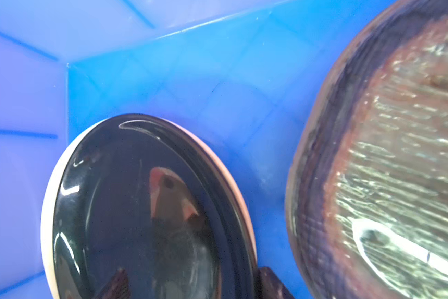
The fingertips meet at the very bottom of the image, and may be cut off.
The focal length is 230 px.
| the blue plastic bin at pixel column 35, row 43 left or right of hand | left |
